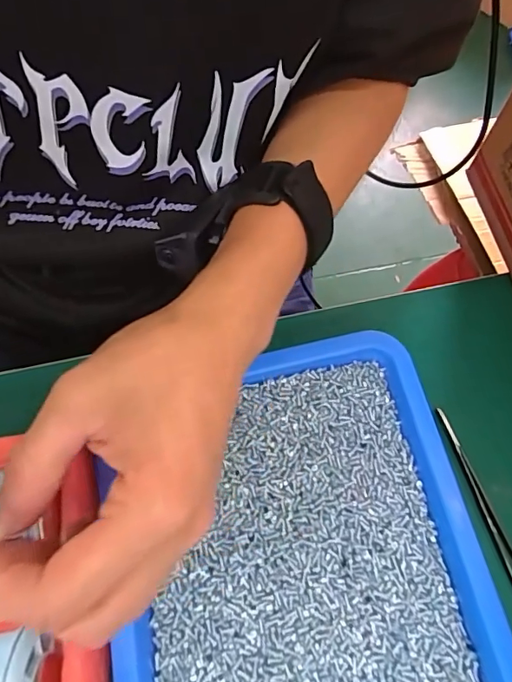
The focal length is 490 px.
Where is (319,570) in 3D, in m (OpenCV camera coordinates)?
(0.032, 0.112, 0.255)

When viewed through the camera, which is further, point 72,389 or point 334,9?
point 334,9

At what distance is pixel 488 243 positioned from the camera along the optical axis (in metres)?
0.538

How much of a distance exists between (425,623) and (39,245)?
0.301 m

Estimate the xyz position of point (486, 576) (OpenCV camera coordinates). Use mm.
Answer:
(108, 109, 237)

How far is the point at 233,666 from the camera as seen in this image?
247mm

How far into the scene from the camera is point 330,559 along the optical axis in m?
0.256

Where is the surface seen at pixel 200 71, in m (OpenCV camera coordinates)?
(-0.027, -0.130, 0.224)

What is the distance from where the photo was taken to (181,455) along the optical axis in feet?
0.557

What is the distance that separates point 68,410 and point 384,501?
0.543 ft

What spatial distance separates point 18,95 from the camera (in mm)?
227

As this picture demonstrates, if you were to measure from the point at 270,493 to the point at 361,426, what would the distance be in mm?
60

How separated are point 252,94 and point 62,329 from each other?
0.737 feet

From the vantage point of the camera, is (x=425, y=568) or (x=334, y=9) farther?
(x=425, y=568)

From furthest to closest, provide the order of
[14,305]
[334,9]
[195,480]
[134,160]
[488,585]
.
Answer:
[14,305] > [134,160] > [488,585] > [334,9] > [195,480]

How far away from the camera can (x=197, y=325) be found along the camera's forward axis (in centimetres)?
19.1

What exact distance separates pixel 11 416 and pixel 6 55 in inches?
6.59

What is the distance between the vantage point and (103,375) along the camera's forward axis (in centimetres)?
17.9

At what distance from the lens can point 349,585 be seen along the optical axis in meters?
0.252

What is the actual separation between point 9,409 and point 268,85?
8.20 inches

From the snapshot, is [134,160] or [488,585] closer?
[488,585]

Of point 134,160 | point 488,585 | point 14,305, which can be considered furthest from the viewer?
point 14,305

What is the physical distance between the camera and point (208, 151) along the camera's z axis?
28.1cm
